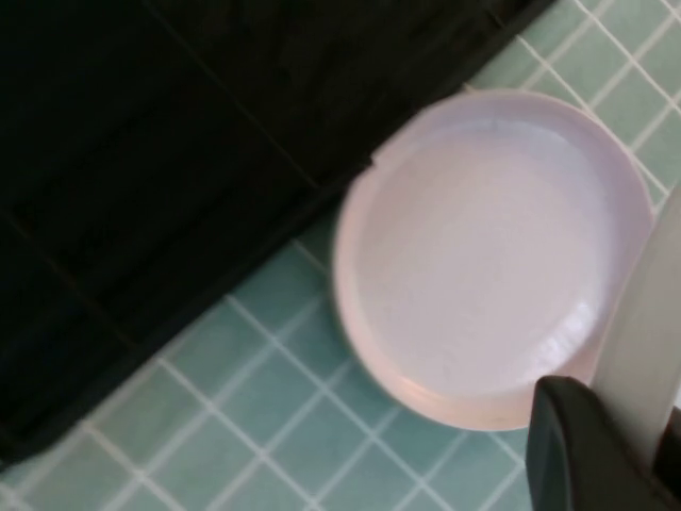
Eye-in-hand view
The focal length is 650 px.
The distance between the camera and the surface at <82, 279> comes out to 350 millimeters.
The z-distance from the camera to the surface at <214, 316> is 368 millimeters.
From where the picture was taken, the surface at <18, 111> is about 356 millimeters away.
